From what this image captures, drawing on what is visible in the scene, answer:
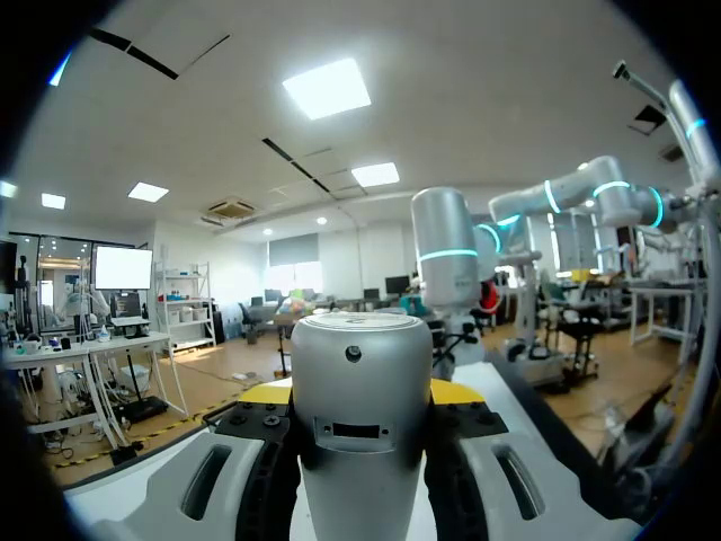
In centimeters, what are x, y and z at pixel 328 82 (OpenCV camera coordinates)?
(-28.9, -150.9, 136.6)

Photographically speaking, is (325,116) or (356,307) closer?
(325,116)

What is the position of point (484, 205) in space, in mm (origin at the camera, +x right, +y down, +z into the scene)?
(2483, -1518, 4378)

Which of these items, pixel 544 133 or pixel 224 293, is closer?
pixel 544 133

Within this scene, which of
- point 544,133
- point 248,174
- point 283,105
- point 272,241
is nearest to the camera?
point 283,105

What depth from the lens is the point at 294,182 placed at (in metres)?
3.203

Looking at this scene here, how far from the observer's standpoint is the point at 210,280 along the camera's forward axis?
452.0 cm

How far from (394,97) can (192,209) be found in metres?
3.735

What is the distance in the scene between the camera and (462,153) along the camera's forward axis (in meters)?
2.642

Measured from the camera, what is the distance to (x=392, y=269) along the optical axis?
5.211m

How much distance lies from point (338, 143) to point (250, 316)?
177.31 inches

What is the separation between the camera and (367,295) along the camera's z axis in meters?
5.201

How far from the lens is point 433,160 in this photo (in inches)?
113.34

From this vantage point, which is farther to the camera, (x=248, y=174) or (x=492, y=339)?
(x=492, y=339)

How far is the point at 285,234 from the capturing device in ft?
17.873

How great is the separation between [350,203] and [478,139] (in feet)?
8.063

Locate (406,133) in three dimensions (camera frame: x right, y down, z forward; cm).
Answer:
(44.3, -159.4, 225.4)

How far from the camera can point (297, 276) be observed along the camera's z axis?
549.9cm

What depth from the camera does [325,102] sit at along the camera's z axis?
1596 mm

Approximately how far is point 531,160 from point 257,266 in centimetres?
641.4

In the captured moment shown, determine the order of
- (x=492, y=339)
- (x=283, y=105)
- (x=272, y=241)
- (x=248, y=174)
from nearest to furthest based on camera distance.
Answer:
(x=283, y=105) < (x=248, y=174) < (x=492, y=339) < (x=272, y=241)

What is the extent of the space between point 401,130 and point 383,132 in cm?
19.8

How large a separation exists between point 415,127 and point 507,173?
193.1 centimetres
